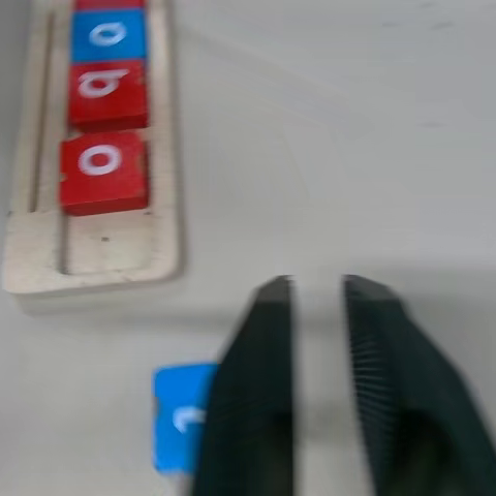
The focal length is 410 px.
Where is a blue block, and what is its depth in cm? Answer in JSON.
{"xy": [104, 35], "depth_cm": 17.8}
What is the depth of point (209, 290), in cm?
14.7
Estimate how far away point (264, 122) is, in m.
0.180
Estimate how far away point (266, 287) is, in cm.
8.9
